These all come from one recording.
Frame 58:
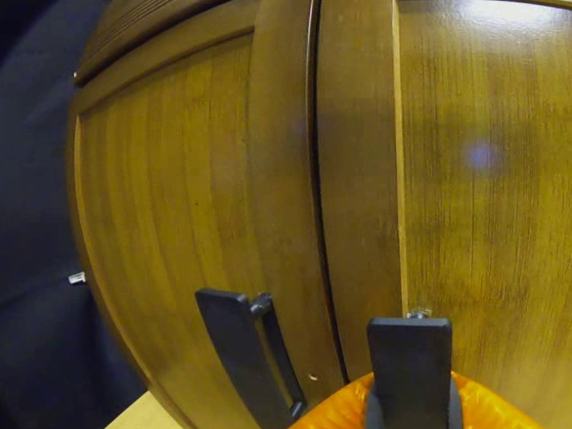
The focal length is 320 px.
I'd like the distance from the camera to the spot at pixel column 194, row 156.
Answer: Roughly 6.2 inches
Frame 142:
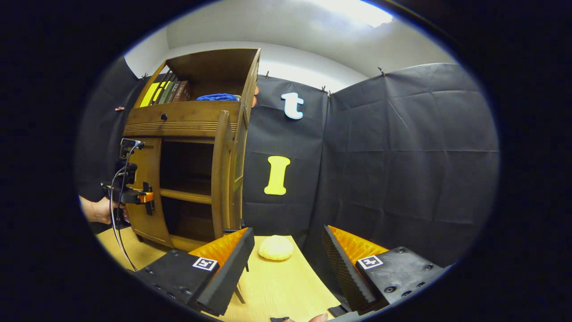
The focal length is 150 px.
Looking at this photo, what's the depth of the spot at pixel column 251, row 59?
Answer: Roughly 22.2 inches
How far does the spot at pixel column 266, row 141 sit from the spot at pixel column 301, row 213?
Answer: Roughly 27.9 inches
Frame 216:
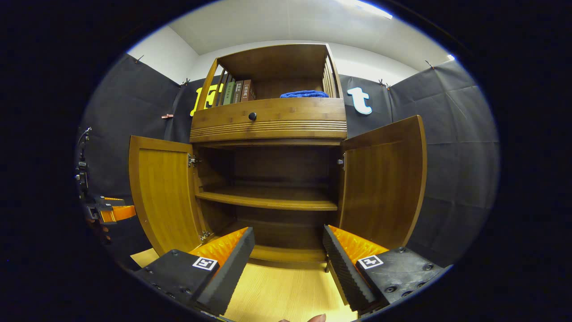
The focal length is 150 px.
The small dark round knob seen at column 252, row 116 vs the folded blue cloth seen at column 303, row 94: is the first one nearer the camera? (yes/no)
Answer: Yes
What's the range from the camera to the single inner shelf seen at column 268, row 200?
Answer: Roughly 19.9 inches
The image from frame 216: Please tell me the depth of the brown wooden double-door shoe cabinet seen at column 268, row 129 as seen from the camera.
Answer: Roughly 16.6 inches
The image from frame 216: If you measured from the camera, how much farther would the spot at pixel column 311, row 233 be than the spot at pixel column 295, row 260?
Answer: Roughly 10.3 inches
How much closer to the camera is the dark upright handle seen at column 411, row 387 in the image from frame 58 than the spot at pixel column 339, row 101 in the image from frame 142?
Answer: 39.3 inches
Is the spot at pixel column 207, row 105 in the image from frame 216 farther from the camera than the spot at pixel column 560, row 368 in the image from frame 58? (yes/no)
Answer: Yes
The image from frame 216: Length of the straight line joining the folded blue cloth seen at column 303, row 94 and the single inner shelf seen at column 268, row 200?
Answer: Roughly 18.8 inches
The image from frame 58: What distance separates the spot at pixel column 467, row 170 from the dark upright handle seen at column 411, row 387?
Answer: Roughly 3.7 inches
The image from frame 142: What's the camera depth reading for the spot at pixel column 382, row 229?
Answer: Roughly 22.6 inches
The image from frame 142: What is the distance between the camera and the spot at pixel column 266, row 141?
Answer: Roughly 40.8 inches
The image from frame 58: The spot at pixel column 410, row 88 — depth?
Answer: Roughly 4.0 inches
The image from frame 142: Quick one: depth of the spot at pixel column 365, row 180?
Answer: Roughly 30.4 inches
